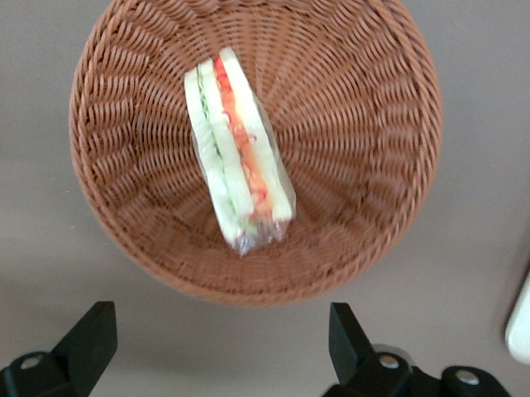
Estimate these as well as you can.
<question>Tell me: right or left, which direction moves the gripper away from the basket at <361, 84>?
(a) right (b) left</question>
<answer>(b) left</answer>
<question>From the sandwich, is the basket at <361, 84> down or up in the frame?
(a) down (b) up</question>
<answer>(b) up</answer>
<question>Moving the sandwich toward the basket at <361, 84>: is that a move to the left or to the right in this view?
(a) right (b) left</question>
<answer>(a) right</answer>
